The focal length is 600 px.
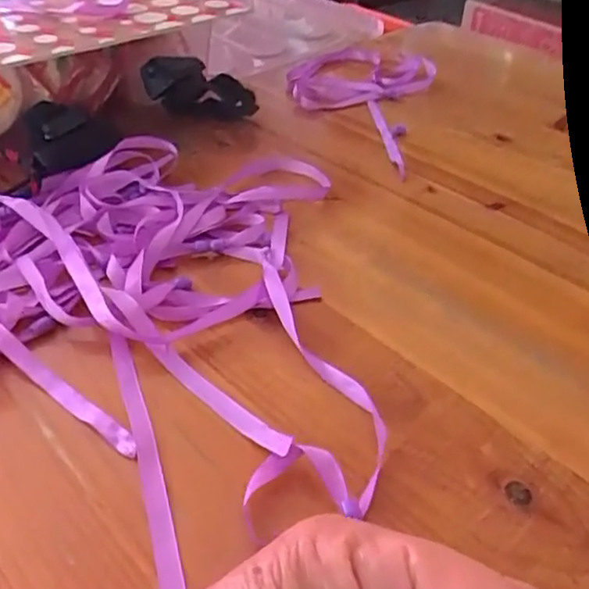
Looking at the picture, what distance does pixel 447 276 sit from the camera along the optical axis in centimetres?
37.7

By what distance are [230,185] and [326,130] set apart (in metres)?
0.155

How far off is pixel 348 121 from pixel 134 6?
0.691ft

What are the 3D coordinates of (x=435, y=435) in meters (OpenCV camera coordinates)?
(0.067, 0.067, 0.286)

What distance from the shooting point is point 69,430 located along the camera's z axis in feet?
0.956

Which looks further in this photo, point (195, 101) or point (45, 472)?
point (195, 101)

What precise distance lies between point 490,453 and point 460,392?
3.7 cm

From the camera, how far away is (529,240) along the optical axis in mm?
413

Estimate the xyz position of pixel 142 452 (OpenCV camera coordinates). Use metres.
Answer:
(-0.071, 0.074, 0.279)

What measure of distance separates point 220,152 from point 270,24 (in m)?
0.638

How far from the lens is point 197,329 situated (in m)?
0.336

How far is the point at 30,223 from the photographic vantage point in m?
0.402

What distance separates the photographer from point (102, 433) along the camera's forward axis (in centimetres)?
28.8

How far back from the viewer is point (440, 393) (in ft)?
1.012

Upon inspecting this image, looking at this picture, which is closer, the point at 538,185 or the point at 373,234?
the point at 373,234

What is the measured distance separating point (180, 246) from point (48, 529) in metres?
0.192

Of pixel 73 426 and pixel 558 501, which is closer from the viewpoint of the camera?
pixel 558 501

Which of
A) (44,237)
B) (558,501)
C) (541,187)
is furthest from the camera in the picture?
(541,187)

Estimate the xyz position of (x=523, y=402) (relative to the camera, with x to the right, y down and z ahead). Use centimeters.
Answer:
(11.5, 5.4, 30.2)

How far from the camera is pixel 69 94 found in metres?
0.569

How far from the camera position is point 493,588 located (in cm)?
13.2

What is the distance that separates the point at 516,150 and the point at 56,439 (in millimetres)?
422

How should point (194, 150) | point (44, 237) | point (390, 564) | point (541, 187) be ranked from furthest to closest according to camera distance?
1. point (194, 150)
2. point (541, 187)
3. point (44, 237)
4. point (390, 564)
